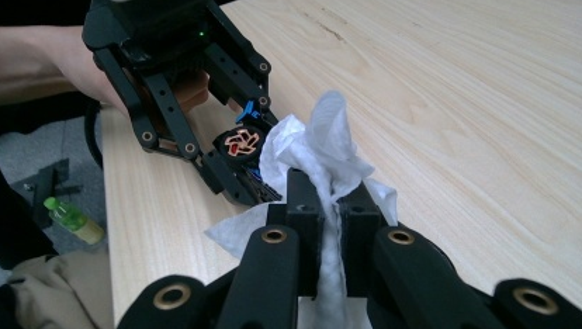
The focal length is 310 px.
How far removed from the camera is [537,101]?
9.24 inches

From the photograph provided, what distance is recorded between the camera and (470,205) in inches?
7.31

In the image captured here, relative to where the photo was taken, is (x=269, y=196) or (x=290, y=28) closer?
(x=269, y=196)

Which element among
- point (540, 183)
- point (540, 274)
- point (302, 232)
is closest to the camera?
point (302, 232)

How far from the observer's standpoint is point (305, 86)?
288 mm

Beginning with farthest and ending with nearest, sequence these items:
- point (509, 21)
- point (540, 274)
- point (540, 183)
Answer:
point (509, 21), point (540, 183), point (540, 274)

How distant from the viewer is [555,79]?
9.81 inches

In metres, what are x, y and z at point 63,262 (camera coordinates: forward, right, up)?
(0.331, -0.249, -0.107)

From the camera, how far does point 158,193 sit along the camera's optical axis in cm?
22.6

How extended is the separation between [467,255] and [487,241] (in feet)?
0.050

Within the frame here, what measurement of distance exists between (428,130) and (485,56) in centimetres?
11.7

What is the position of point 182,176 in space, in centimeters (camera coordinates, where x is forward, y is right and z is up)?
(23.4, -8.4, -0.9)

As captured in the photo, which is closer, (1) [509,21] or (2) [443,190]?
(2) [443,190]

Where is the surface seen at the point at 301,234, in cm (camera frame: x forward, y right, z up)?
(7.6, 0.3, -1.7)

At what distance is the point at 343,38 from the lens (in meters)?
0.337

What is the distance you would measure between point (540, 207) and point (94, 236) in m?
1.144

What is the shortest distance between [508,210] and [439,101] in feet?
0.344

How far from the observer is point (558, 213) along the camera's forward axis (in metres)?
0.176

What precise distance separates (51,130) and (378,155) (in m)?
1.765

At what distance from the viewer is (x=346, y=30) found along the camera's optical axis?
34.9 centimetres

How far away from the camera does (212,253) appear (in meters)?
0.188

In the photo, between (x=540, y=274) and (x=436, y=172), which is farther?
(x=436, y=172)

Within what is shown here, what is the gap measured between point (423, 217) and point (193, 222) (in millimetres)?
148
